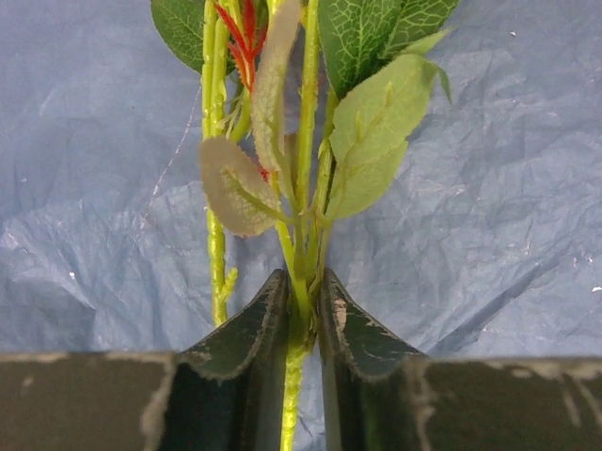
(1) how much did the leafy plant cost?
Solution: can't tell from the photo
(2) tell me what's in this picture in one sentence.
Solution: a dark two-fingered gripper is at the yellow-green stems of some leafy, artificial-looking plants lying on a wrinkled blue-grey sheet.
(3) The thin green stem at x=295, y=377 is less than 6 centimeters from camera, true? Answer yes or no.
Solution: No
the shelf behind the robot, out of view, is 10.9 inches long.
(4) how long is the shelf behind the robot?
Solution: 10.9 inches
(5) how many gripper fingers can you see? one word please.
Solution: two
